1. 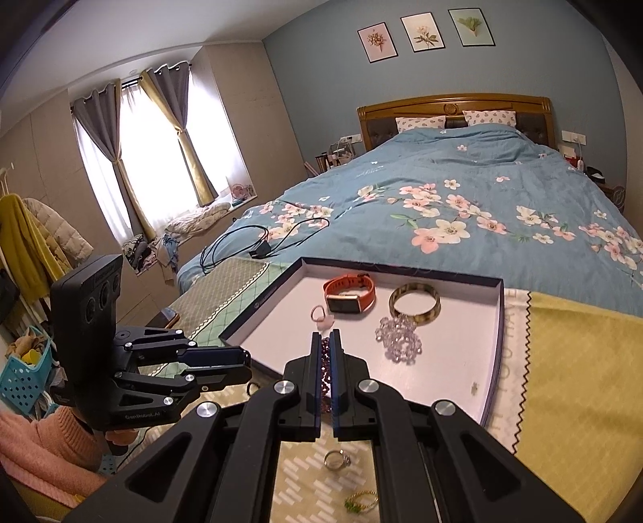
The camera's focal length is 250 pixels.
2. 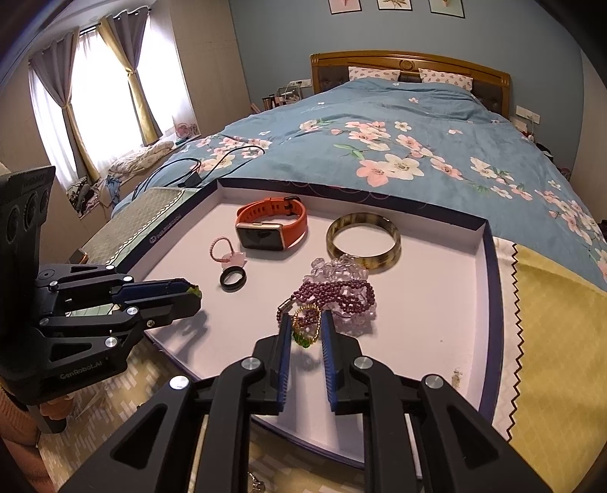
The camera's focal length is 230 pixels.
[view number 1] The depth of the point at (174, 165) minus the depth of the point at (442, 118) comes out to 0.50 m.
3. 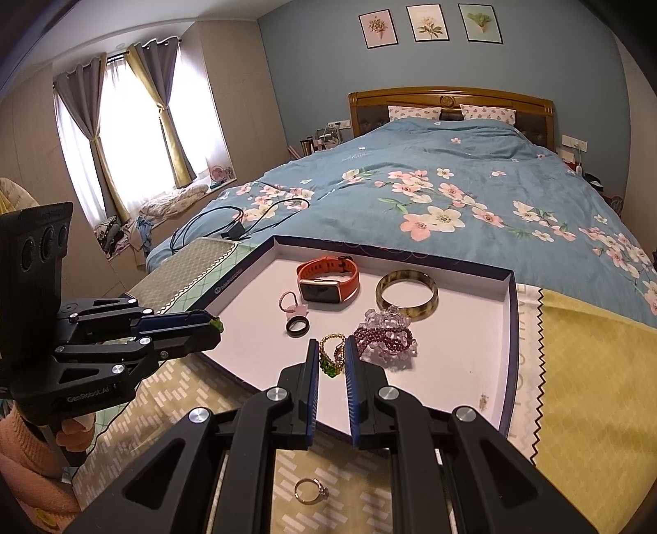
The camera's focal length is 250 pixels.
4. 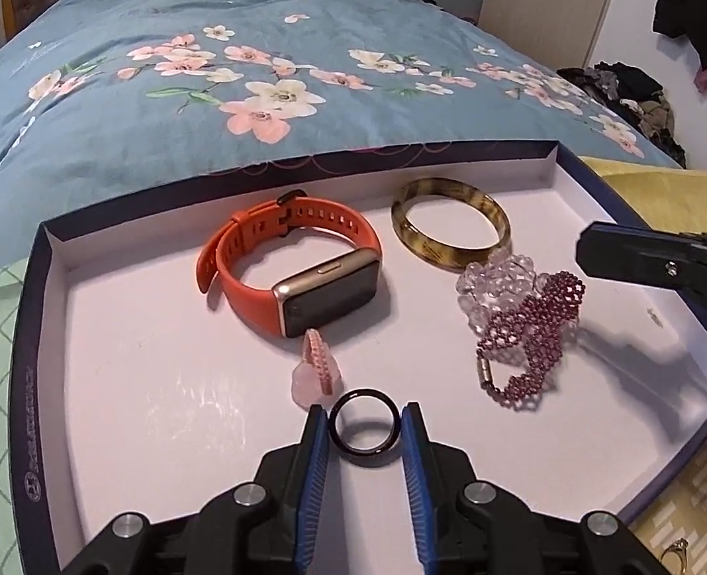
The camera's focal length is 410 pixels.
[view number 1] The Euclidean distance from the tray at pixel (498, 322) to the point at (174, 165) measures 2.77 m.
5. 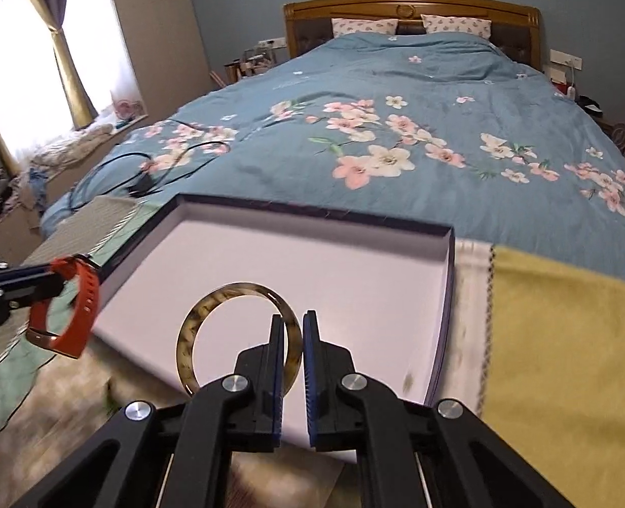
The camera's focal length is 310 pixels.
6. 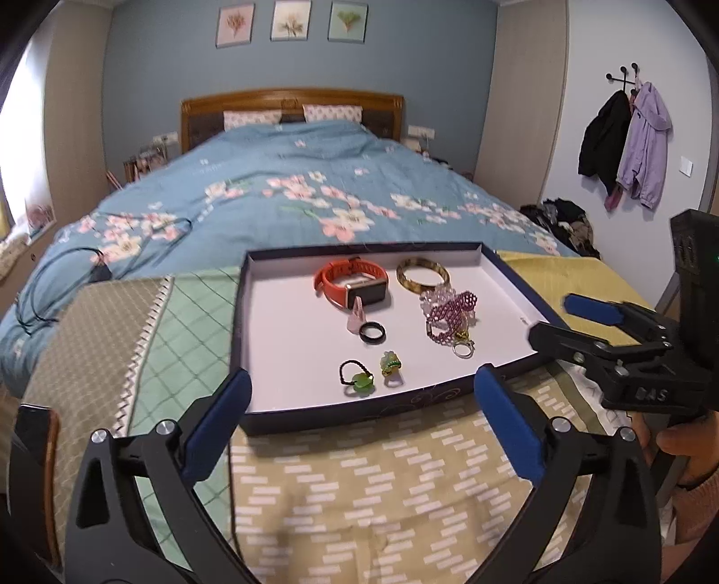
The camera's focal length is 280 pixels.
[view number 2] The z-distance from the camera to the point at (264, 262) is 0.19 m.
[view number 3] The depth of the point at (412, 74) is 1.49 m.
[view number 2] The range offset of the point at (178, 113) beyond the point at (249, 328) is 1.73 m.
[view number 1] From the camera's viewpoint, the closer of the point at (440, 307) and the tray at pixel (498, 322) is the tray at pixel (498, 322).
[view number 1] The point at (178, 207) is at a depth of 2.18 m.
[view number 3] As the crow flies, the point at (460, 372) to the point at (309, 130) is 2.85 m.
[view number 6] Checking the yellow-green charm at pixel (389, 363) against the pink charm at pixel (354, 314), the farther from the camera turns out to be the pink charm.
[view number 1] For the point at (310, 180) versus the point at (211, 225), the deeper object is the point at (211, 225).
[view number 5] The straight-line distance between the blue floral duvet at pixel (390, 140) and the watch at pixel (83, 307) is 0.58 m.
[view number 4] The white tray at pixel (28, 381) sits 0.10 m from the camera.
